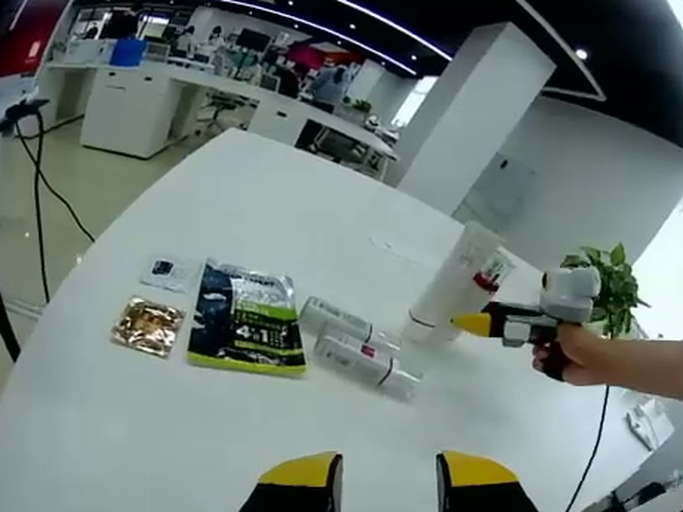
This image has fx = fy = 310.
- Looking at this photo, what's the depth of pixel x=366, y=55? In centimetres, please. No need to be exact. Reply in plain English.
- That's 545 cm.
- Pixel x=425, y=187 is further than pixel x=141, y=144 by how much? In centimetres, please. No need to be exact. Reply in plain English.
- 79 cm behind.
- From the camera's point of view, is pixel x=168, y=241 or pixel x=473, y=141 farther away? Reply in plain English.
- Farther: pixel x=473, y=141
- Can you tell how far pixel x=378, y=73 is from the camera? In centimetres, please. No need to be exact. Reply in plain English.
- 561 cm, roughly.
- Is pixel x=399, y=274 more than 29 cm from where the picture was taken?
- yes
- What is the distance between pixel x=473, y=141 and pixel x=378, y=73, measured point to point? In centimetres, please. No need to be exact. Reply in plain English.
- It comes to 404 cm.
